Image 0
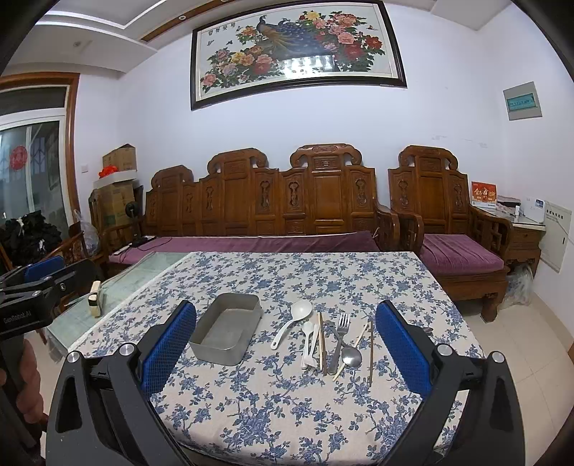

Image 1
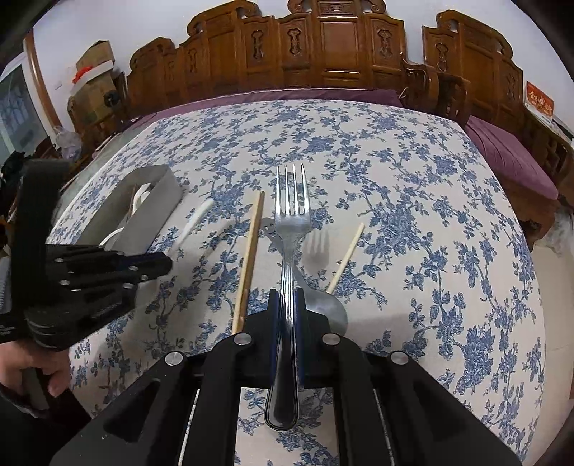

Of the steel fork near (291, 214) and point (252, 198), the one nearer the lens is the steel fork near (291, 214).
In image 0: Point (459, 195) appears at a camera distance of 127.5 centimeters.
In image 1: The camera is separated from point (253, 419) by 13.8 centimeters.
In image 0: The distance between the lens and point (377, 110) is 132.9 centimeters.
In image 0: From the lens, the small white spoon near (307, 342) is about 45.2 centimeters away.
